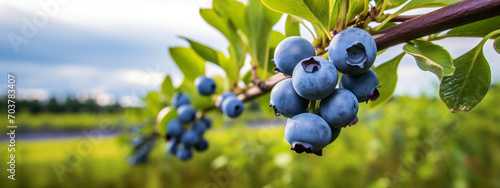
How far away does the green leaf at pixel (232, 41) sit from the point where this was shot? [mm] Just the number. 185
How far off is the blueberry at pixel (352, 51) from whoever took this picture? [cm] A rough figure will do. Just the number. 11
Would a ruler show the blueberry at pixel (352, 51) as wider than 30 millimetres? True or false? false
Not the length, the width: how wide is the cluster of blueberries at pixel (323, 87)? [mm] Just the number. 30
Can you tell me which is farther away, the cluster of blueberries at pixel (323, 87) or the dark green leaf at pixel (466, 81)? dark green leaf
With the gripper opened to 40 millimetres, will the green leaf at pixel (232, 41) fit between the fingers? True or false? true
